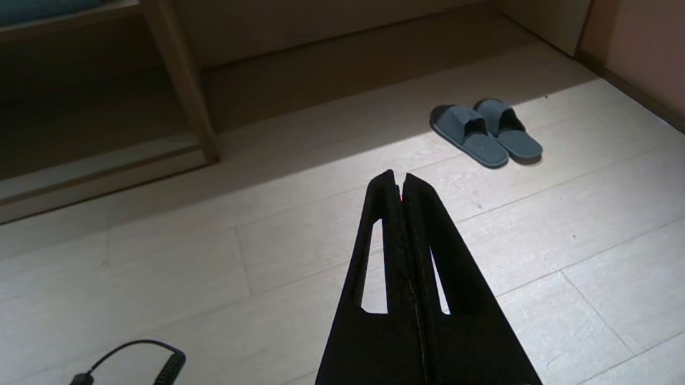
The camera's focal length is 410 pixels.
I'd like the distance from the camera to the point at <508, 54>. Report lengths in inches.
54.6 inches
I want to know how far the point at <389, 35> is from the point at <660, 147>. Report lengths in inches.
37.7 inches
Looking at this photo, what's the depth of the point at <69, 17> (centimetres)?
83.0 centimetres
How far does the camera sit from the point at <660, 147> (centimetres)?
101.1 centimetres
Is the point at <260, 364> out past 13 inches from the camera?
yes
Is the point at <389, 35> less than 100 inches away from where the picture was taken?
yes
